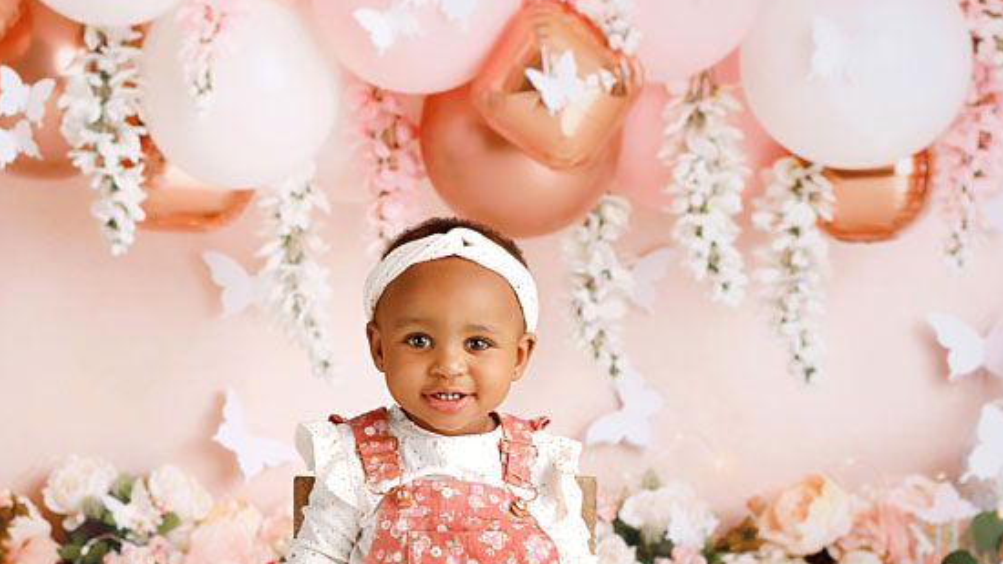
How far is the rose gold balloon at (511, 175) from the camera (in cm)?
259.2
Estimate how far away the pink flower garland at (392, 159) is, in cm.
268.4
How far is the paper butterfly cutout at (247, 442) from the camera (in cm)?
318.2
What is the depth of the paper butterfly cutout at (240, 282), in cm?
316.0
